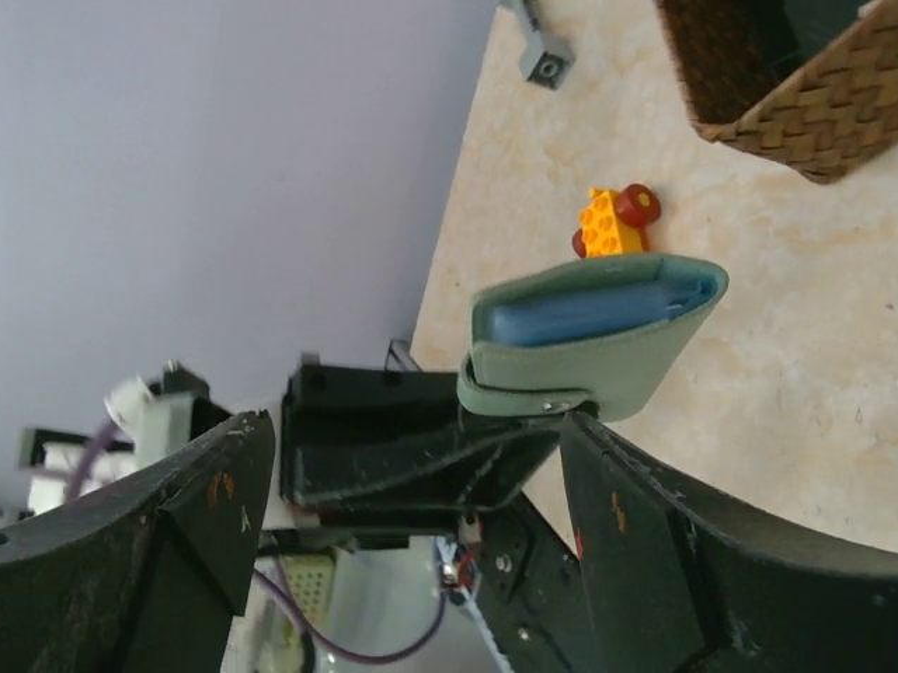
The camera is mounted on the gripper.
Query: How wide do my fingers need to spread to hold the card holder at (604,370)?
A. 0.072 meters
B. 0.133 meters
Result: A
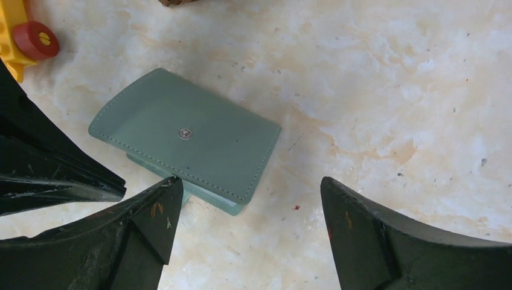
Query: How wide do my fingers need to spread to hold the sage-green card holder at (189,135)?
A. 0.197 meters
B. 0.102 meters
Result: B
